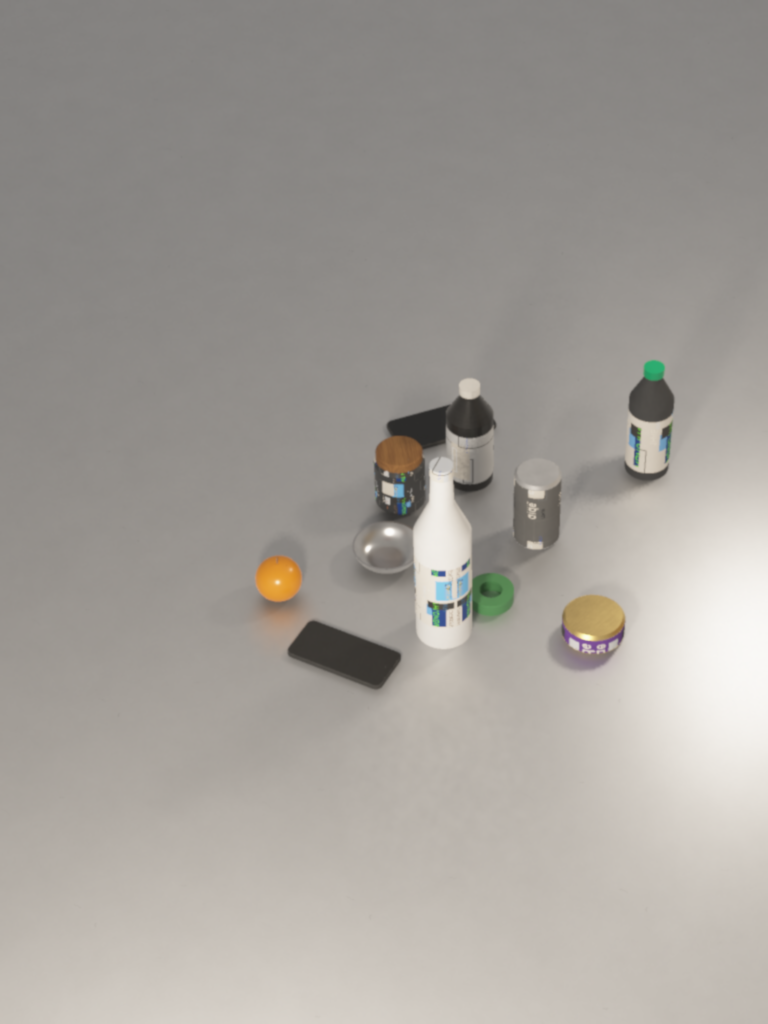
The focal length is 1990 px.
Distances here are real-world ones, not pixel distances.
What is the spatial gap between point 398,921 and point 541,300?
1.227 m

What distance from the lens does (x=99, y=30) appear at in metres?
3.918

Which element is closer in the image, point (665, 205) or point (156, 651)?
point (156, 651)

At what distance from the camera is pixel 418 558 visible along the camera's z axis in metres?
2.600

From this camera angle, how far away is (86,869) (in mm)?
2446

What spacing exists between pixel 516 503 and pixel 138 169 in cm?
116.2

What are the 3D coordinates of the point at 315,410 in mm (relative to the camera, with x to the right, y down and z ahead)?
(-105, -156, 3062)

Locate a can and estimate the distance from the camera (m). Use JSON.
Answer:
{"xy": [593, 624], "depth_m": 2.669}

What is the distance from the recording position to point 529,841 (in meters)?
2.455

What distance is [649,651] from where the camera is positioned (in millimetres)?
2678

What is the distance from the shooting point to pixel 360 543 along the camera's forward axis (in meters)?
2.822

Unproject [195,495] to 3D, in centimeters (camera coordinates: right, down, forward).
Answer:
(-27.8, -2.4, 293.1)

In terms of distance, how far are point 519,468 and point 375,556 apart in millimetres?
241

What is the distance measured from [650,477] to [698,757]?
52.3cm

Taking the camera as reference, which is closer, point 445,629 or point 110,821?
point 110,821

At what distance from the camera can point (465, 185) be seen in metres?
3.490

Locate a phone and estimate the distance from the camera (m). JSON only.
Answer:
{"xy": [344, 654], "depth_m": 2.681}

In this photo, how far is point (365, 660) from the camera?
8.765 feet
